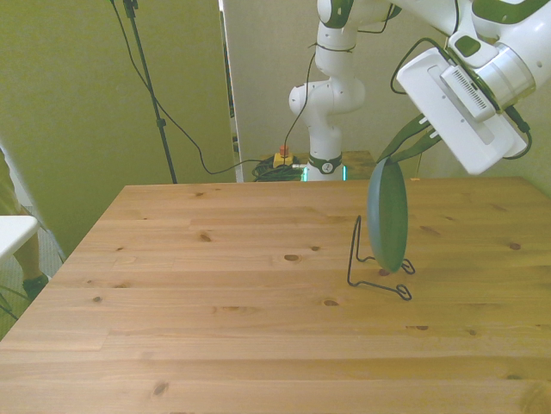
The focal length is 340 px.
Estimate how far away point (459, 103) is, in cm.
49.2
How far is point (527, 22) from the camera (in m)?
0.44
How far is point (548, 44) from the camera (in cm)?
42.1
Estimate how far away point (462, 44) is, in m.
0.47
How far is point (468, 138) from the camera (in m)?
0.49
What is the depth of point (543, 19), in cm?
42.4
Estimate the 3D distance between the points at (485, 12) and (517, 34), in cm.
6.1
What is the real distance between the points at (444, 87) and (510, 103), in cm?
8.7
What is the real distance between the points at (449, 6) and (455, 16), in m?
0.02
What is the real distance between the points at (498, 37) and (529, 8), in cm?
5.0
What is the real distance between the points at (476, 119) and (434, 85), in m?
0.08
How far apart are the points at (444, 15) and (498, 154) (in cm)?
33.1
